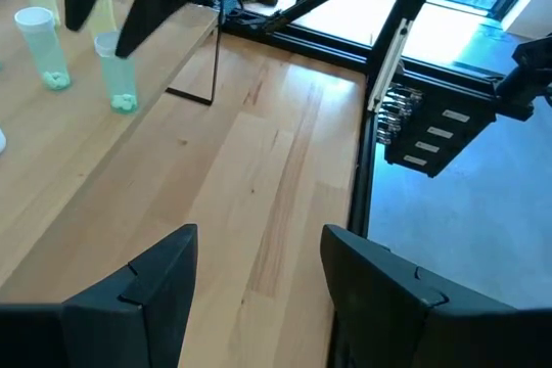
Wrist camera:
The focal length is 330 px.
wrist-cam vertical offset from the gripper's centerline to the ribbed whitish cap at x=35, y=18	Up 0.091 m
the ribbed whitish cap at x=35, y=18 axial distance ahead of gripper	0.180 m
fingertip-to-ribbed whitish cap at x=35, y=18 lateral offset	Left 0.157 m
